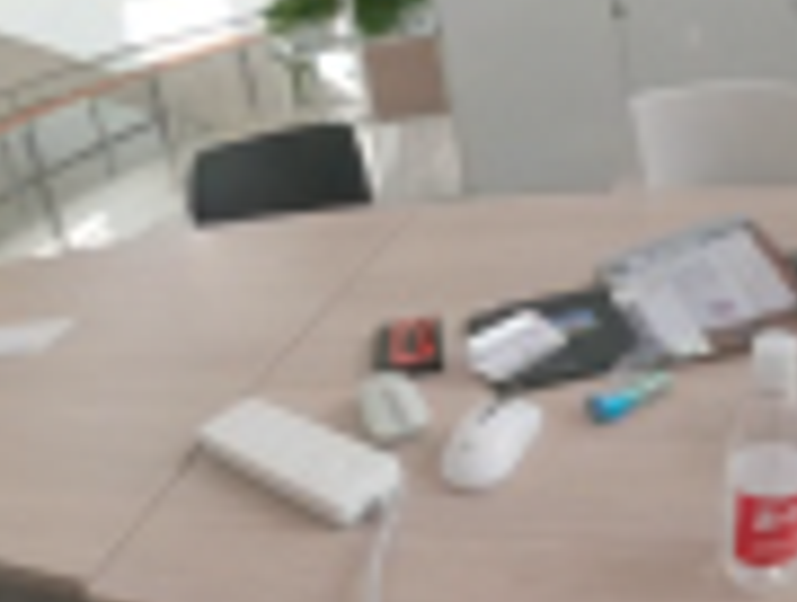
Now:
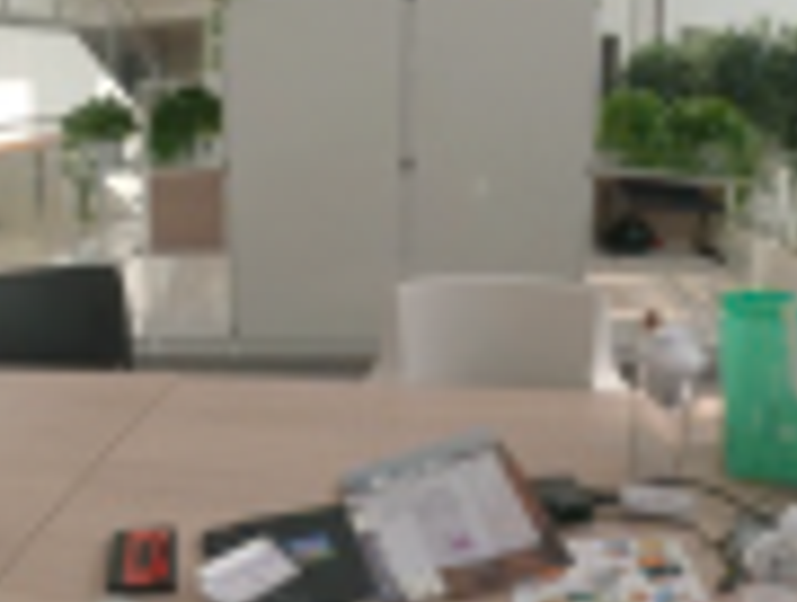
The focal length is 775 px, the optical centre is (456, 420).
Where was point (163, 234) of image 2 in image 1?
[385, 102]
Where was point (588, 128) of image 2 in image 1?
out of view
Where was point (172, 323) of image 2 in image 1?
[404, 186]
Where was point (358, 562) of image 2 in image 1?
[624, 329]
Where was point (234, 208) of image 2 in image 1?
[452, 71]
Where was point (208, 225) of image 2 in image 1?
[428, 89]
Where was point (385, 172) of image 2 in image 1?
[597, 20]
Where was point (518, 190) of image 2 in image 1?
[732, 27]
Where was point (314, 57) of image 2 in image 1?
out of view
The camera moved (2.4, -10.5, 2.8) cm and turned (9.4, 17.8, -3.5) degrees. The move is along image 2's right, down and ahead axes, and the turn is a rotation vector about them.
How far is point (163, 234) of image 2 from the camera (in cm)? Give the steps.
In image 1: (385, 102)
Lens distortion: too large to triangulate
Depth ≈ 320.8 cm
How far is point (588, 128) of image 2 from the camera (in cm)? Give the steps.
In image 1: out of view, so can't triangulate
Depth ≈ 299.4 cm
